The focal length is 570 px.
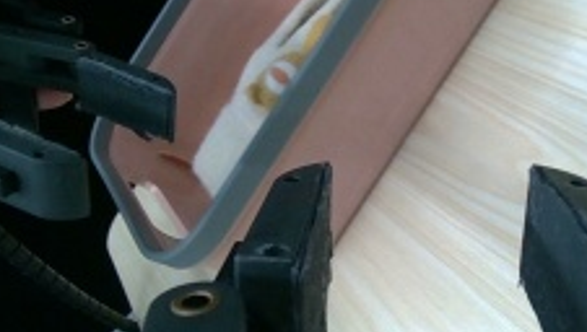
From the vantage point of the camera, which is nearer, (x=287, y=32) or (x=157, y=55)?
(x=287, y=32)

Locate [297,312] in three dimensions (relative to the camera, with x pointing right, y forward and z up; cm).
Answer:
(0.1, 7.3, -1.9)

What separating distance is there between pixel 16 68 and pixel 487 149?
0.210 meters

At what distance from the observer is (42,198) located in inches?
7.02

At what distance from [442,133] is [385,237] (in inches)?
2.55

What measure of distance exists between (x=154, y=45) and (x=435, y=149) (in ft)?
0.724

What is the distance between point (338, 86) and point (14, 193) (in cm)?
14.6

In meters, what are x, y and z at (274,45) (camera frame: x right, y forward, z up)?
(-0.011, 0.370, 0.078)

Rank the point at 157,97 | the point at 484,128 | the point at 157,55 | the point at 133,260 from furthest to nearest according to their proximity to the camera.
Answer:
the point at 133,260
the point at 157,55
the point at 484,128
the point at 157,97

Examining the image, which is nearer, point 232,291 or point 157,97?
point 232,291

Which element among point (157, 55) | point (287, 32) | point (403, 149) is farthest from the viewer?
point (157, 55)

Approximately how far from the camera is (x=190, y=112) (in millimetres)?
442

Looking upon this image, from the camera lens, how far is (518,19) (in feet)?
0.962

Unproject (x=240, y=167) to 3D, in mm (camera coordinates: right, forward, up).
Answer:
(-23, 266, -1)

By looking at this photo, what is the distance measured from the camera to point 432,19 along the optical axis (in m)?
0.285

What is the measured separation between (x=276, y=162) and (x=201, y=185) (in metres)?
0.168

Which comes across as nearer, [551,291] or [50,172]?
[551,291]

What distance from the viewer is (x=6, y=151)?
0.176 meters

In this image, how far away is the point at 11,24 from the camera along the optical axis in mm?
242

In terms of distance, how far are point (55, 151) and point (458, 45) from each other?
21.6cm

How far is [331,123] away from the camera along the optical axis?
0.281 meters

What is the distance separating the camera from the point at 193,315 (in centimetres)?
6.9

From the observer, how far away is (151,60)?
1.370 feet
